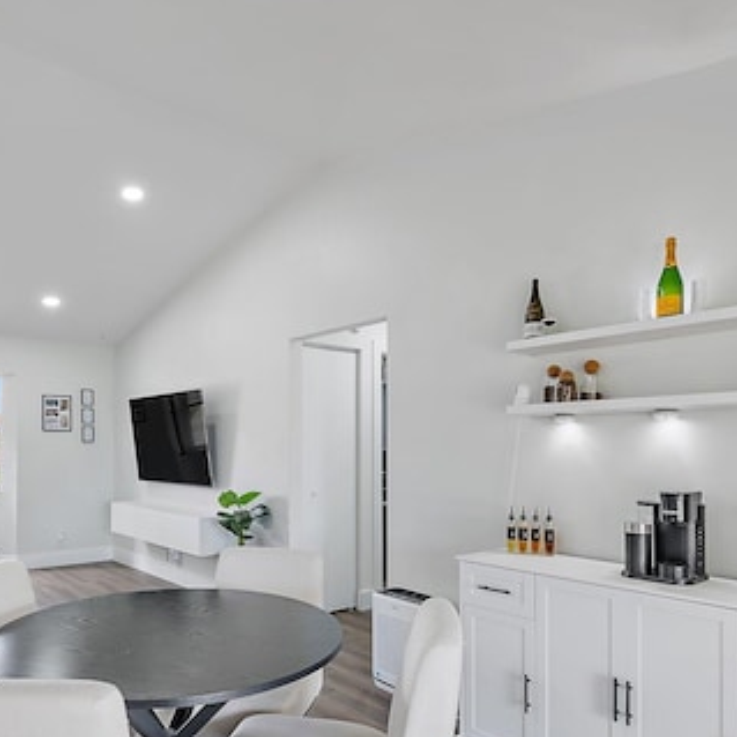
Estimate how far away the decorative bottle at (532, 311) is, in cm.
305.3
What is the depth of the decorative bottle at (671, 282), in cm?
255.3
